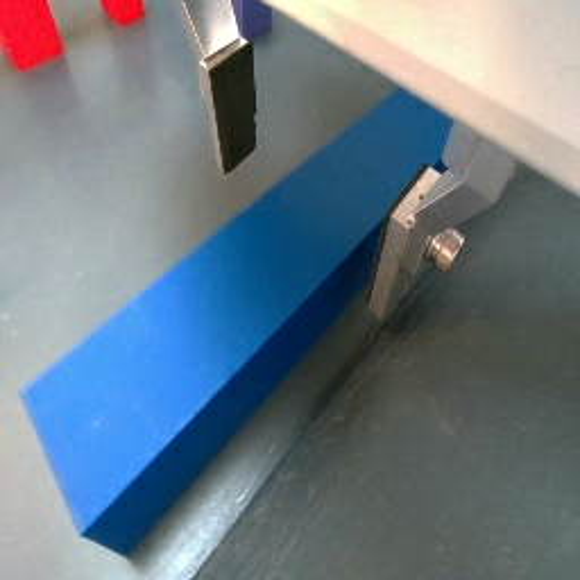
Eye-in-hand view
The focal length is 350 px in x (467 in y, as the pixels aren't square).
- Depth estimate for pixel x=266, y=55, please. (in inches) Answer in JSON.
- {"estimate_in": 9.9}
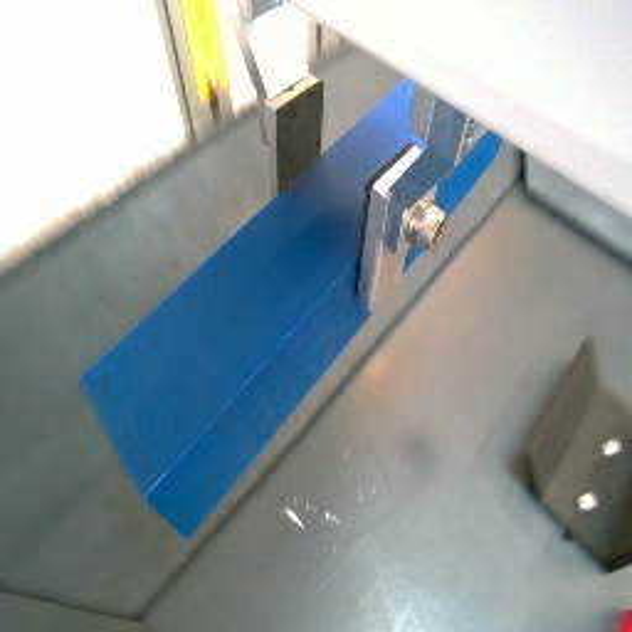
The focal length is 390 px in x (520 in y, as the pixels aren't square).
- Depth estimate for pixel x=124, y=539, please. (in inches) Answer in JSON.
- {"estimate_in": 11.0}
